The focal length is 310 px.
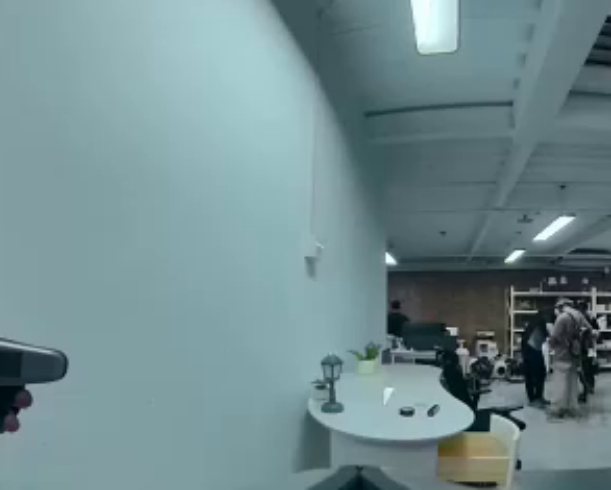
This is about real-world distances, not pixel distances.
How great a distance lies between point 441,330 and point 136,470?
4.960 m

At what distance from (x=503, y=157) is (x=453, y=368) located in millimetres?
2085

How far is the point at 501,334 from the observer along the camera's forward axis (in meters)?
4.597

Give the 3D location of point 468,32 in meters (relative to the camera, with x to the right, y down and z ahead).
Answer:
(0.847, -1.247, 1.535)

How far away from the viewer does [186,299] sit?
0.685 meters

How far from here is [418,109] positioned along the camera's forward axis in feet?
7.570

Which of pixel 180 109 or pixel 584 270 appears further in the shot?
pixel 584 270

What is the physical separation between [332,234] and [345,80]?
43.47 inches

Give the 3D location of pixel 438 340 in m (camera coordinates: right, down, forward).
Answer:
(2.045, 1.438, 4.390)

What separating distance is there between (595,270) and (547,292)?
98.4cm

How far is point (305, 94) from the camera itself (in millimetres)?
1391

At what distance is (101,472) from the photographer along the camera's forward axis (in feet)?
1.348

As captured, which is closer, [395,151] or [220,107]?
[220,107]

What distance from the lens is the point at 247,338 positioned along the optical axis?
87.6 centimetres

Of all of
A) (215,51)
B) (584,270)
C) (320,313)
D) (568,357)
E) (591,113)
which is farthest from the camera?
(584,270)

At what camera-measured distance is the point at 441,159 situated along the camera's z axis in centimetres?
297.8

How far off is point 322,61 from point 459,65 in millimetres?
902

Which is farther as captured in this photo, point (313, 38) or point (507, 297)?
point (507, 297)

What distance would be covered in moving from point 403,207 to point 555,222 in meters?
2.002

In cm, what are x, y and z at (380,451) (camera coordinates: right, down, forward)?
(19.0, 55.0, 70.9)

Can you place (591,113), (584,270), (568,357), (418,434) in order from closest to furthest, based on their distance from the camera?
(418,434) < (591,113) < (568,357) < (584,270)

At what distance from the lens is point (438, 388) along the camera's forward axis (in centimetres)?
115.3

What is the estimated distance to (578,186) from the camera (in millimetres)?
2918
